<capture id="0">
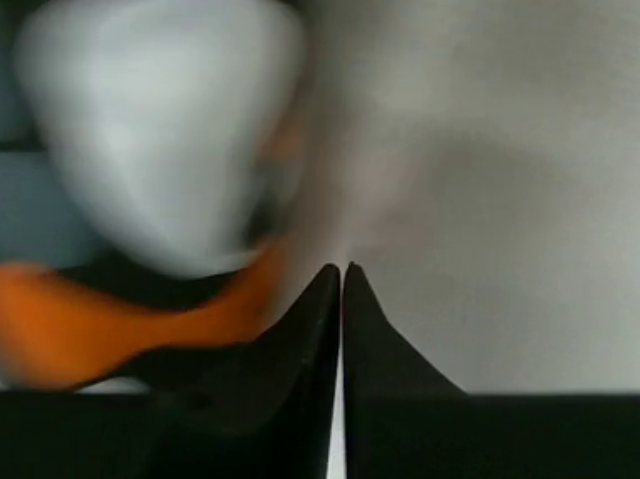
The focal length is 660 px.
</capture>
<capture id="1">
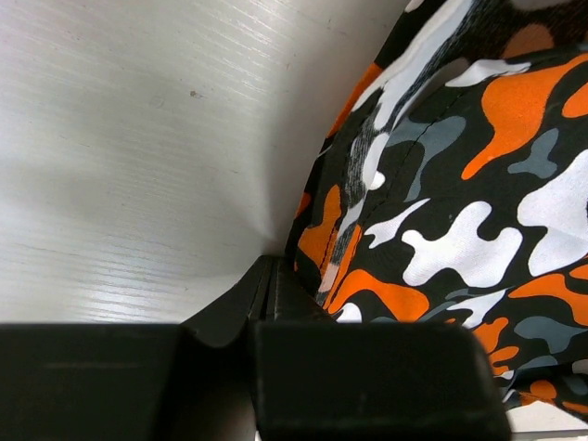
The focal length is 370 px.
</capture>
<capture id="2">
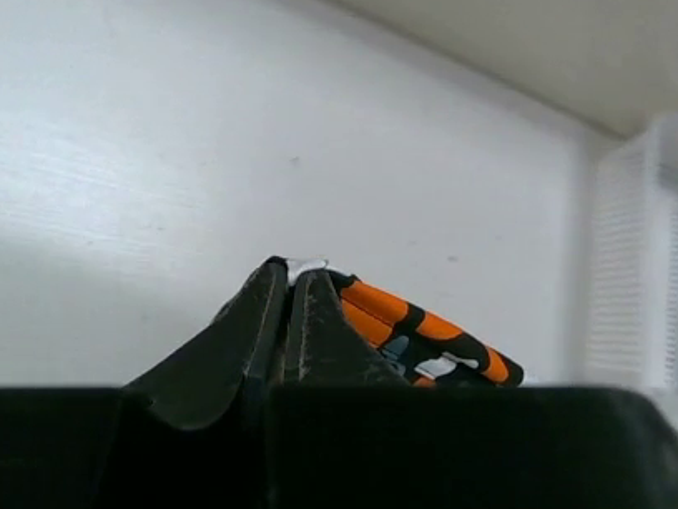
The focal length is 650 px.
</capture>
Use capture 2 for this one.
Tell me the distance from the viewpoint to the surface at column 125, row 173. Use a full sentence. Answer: The estimated depth of the surface at column 125, row 173 from the camera is 0.516 m.
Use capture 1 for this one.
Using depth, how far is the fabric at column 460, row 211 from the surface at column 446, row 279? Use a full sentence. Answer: A string stretched from the fabric at column 460, row 211 to the surface at column 446, row 279 would measure 0.034 m.
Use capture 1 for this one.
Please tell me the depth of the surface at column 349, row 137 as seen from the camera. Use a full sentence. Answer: The surface at column 349, row 137 is at a depth of 0.103 m.
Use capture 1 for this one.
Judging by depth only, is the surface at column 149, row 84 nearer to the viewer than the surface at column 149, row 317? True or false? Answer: True.
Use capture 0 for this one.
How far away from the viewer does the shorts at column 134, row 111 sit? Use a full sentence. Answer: The shorts at column 134, row 111 appears at a camera distance of 0.091 m.
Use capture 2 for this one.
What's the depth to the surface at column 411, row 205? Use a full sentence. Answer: The camera is separated from the surface at column 411, row 205 by 0.665 m.
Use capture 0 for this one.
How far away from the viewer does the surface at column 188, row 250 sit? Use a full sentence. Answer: From where the picture was taken, the surface at column 188, row 250 is about 0.103 m away.
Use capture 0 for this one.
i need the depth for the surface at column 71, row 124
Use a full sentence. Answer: From the lens, the surface at column 71, row 124 is about 0.091 m away.
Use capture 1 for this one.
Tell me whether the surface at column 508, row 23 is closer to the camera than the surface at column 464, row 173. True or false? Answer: True.
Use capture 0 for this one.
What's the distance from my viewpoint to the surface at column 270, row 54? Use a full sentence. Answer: Relative to the camera, the surface at column 270, row 54 sits at a depth of 0.097 m.
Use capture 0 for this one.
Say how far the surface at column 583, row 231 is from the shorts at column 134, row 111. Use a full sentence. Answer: The distance separating the surface at column 583, row 231 and the shorts at column 134, row 111 is roughly 0.089 m.
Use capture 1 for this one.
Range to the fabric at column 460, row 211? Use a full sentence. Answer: The estimated depth of the fabric at column 460, row 211 from the camera is 0.131 m.
